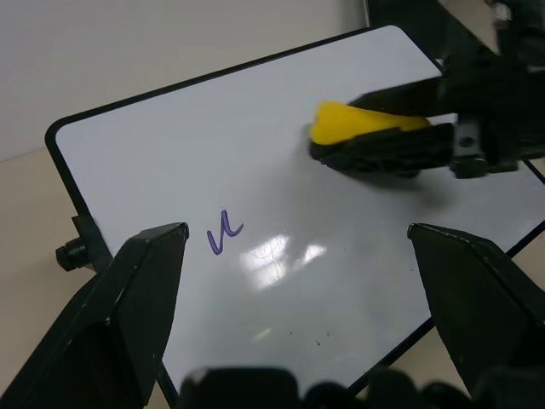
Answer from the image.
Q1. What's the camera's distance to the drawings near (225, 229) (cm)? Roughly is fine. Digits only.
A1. 16

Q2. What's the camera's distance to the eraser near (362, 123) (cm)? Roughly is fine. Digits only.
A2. 18

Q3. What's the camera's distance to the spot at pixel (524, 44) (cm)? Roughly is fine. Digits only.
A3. 14

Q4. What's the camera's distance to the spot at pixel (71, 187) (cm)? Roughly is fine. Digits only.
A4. 16

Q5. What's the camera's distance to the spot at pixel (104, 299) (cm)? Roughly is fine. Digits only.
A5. 6

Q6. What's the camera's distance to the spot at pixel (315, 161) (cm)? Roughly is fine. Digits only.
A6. 19

